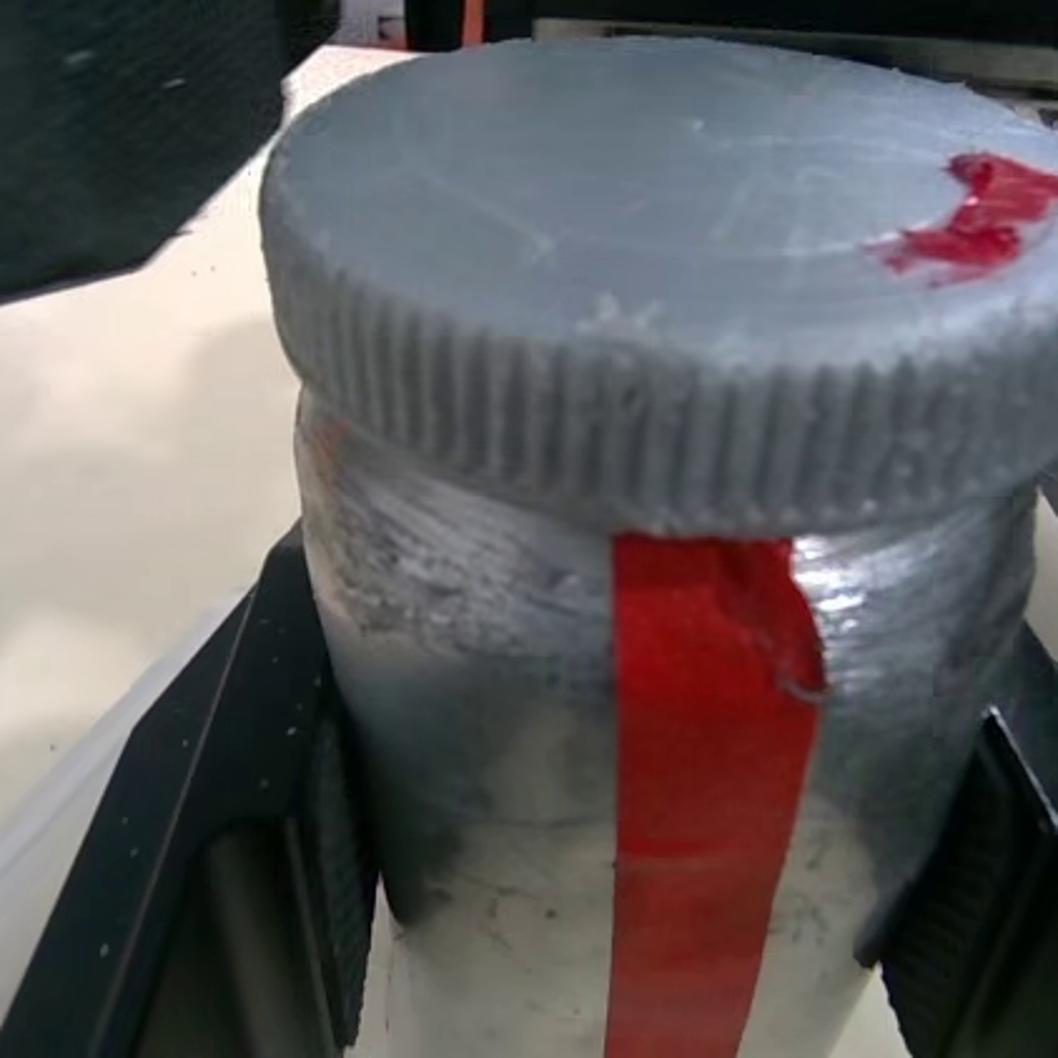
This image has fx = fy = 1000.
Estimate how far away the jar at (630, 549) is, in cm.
6.1
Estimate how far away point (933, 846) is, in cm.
6.7
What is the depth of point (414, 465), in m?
0.054
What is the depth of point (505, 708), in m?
0.056
